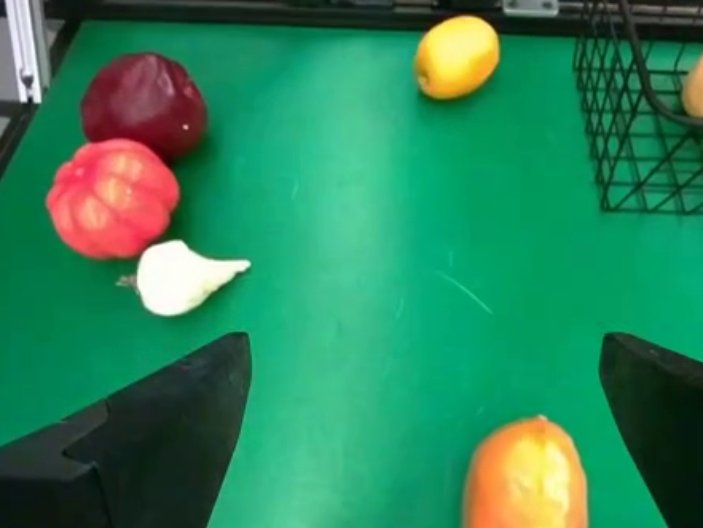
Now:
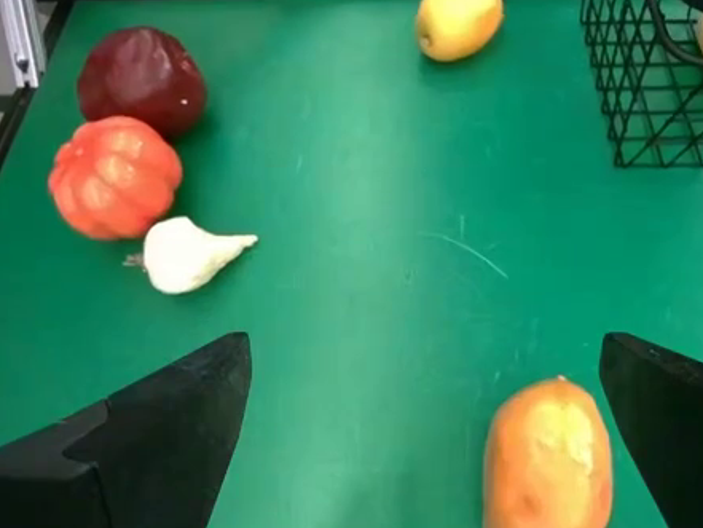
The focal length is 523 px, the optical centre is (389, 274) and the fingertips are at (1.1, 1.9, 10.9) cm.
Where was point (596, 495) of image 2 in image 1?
out of view
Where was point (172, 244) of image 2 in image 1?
[166, 267]
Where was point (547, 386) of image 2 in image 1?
[527, 424]
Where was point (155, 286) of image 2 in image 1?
[147, 307]
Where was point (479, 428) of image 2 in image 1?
[460, 461]
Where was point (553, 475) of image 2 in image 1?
[529, 514]
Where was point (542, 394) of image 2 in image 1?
[522, 433]
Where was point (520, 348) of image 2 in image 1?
[503, 383]
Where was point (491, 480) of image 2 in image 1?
[470, 515]
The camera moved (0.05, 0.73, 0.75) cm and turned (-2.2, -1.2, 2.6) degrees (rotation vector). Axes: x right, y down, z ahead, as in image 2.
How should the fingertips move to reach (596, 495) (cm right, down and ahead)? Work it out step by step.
In image 1: out of view, so can't triangulate
Depth: about 22.6 cm
Right of the camera: about 9.1 cm
Down from the camera: about 9.7 cm
Offset = (right, down, depth) - fingertips = (9.1, 9.7, 22.6) - (1.1, 1.9, 10.9) = (8.0, 7.8, 11.7) cm
Between the fingers? no
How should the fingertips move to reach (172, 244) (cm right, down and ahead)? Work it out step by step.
In image 1: (166, 267)
Lens distortion: small
Corrected for the turn = (166, 267) rotated by (2.2, 1.2, -2.6) degrees = (178, 257)
Disparity in y = 257 - 244 = 13 px
Pixels from centre = 257 - 274 = -17 px
Depth = (focal length * move down - pixels from centre * move ahead) / disparity = (523 * 0.73 - (-17) * 0.75) / 13 = (381.79 - (-12.75)) / 13 = 394.54 / 13 = 30.3 cm
Right of the camera = (x - centre x) * depth / focal length = (172 - 389) * 30.3 / 523 = -12.6 cm
Down from the camera = (y - centre y) * depth / focal length = (244 - 274) * 30.3 / 523 = -1.7 cm
Offset = (right, down, depth) - fingertips = (-12.6, -1.7, 30.3) - (1.1, 1.9, 10.9) = (-13.7, -3.6, 19.4) cm
Between the fingers? no
